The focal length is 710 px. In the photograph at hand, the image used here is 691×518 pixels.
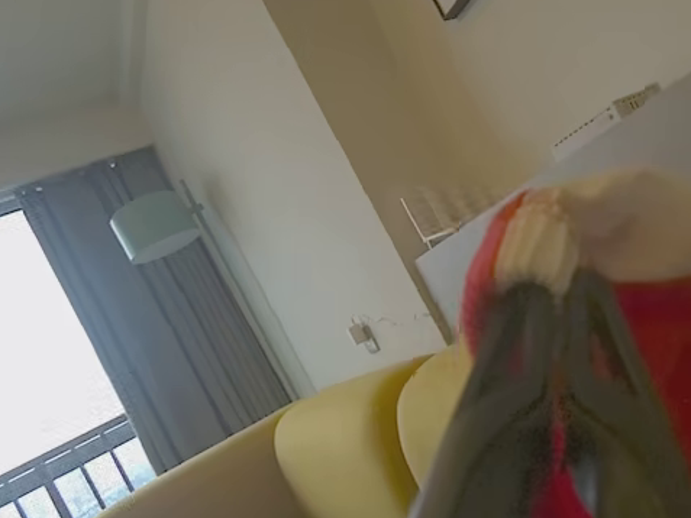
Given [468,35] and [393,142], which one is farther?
[393,142]

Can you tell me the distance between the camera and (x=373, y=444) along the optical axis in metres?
1.647

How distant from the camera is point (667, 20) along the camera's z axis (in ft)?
3.766

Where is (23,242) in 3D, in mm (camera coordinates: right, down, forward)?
(-1476, -87, 3883)

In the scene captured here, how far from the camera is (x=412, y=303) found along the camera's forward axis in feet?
6.332

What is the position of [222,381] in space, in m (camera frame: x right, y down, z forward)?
(-0.559, 0.584, 3.719)

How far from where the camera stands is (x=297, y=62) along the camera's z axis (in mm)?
1983

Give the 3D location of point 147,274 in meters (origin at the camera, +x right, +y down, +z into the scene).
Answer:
(-0.909, 0.067, 3.782)

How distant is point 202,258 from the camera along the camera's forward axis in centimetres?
383.2

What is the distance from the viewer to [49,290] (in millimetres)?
3860

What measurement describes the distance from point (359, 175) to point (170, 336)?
6.787 feet

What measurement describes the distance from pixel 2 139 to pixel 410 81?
2.517m

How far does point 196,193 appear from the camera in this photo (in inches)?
141.81

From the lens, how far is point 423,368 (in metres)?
1.444

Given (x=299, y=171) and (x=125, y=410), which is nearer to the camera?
(x=299, y=171)

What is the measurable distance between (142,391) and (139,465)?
373mm

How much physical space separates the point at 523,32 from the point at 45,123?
2.998 metres

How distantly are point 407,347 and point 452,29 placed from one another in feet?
2.968

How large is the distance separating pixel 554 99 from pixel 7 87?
9.247ft

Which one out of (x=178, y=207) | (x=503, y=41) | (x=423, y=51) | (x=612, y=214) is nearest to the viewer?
(x=612, y=214)

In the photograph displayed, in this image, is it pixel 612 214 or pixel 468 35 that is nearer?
pixel 612 214

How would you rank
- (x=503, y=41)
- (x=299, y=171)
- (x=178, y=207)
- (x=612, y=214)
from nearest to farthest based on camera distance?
(x=612, y=214), (x=503, y=41), (x=299, y=171), (x=178, y=207)

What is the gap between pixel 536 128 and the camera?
5.253 feet
